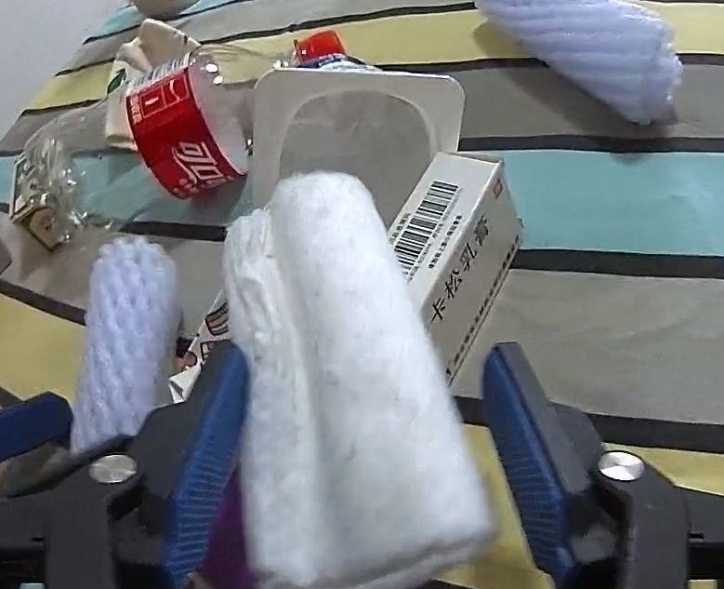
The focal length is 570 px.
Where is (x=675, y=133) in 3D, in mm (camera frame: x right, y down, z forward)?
(111, -54, 175)

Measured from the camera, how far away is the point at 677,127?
176mm

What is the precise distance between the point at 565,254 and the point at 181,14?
0.379m

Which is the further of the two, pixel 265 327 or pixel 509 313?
pixel 509 313

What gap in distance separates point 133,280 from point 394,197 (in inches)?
3.48

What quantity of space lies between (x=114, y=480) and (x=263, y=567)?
0.117 ft

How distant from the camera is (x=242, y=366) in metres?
0.114

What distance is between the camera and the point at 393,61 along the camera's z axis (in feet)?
0.839

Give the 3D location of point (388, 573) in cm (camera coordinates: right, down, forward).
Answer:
(0.5, 5.0, 9.4)

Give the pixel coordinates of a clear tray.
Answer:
(363, 129)

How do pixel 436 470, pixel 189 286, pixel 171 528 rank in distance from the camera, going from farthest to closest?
1. pixel 189 286
2. pixel 436 470
3. pixel 171 528

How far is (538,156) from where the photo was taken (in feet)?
0.633

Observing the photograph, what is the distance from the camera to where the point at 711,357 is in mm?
134

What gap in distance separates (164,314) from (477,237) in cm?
10.1

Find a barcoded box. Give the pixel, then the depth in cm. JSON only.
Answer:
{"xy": [455, 252], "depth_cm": 14.4}

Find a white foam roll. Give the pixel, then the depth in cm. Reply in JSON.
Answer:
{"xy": [352, 389], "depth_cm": 10.9}

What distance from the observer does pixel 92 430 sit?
0.486 ft

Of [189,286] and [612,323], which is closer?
[612,323]

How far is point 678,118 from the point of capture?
17.7 cm

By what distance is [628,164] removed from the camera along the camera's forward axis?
177 mm
